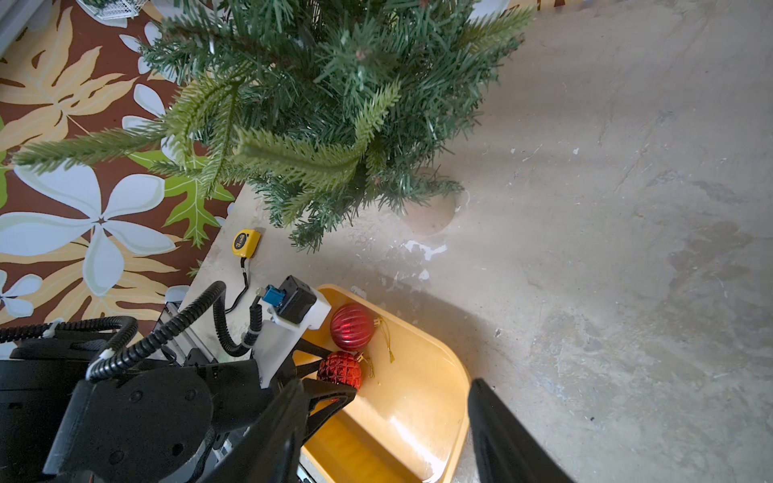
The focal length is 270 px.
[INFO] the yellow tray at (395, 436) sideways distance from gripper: right by 1.1cm
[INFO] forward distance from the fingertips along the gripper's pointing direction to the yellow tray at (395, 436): 12.5cm
